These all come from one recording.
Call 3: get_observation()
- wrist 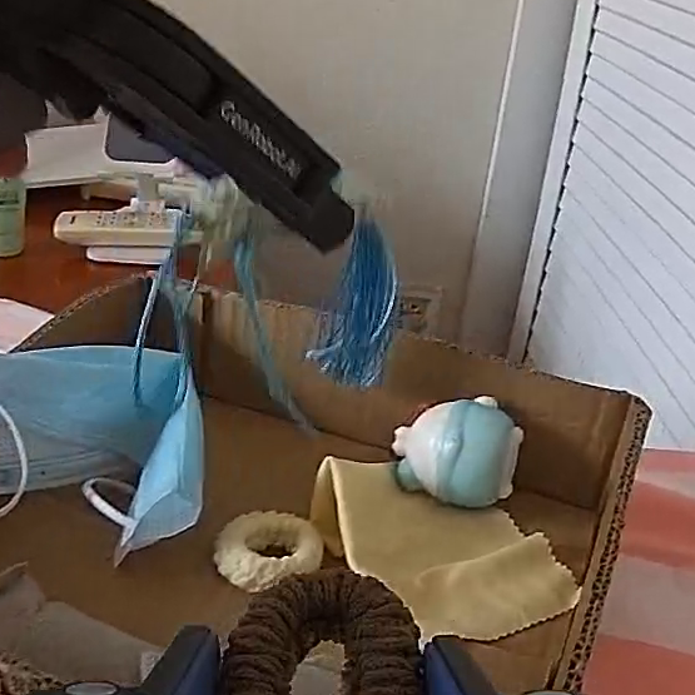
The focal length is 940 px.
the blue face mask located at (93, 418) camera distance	374 mm
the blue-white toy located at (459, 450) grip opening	55 mm
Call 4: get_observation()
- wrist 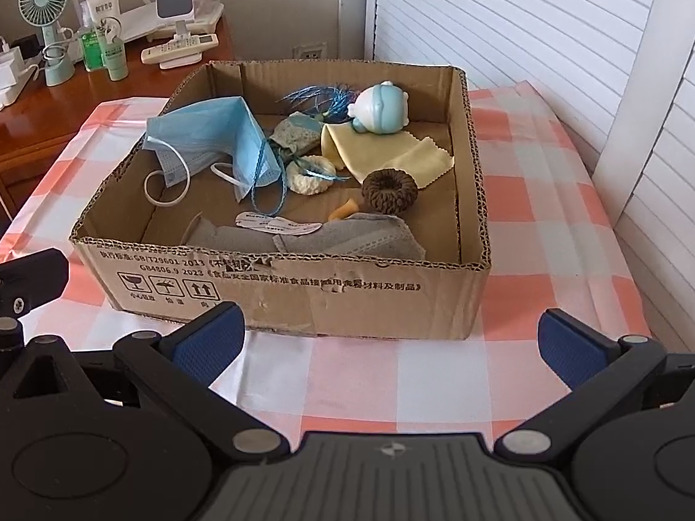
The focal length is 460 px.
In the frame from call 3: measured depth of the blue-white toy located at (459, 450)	387 mm
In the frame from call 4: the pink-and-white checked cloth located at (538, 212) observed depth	377 mm
